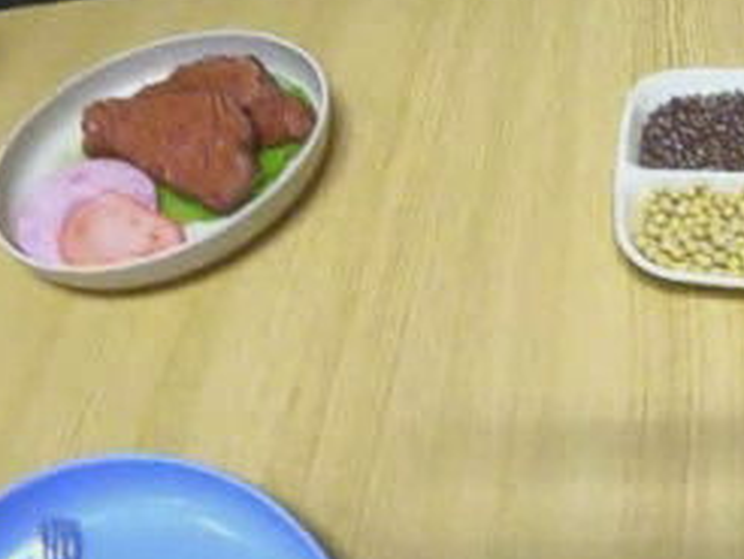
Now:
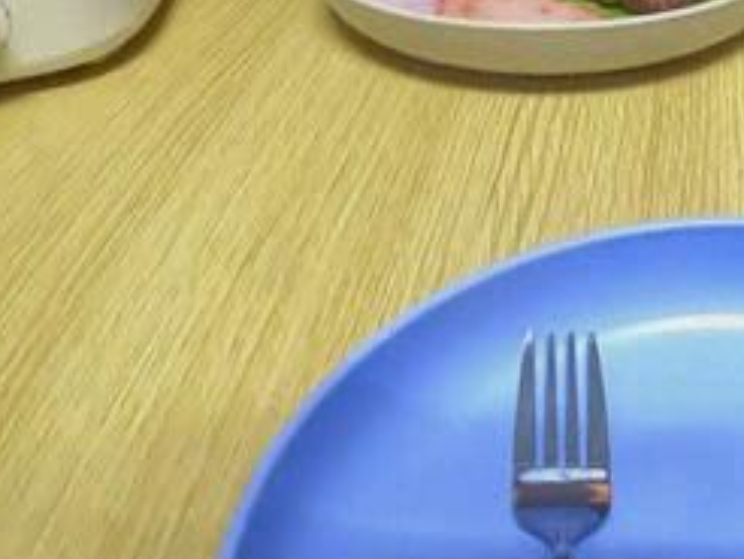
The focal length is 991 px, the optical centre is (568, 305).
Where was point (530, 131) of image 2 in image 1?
[107, 335]
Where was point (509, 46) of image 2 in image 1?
[90, 274]
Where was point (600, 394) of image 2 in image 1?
[77, 553]
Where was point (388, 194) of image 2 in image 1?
[17, 395]
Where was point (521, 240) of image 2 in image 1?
[76, 438]
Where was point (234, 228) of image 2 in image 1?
out of view
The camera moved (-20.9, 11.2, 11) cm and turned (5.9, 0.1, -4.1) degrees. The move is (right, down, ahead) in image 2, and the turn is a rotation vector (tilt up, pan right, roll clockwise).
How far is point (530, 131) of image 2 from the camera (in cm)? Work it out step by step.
In image 1: (107, 335)
Lens distortion: too large to triangulate
Depth ≈ 32.2 cm
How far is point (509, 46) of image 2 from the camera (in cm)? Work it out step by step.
In image 1: (90, 274)
Lens distortion: too large to triangulate
Depth ≈ 32.6 cm
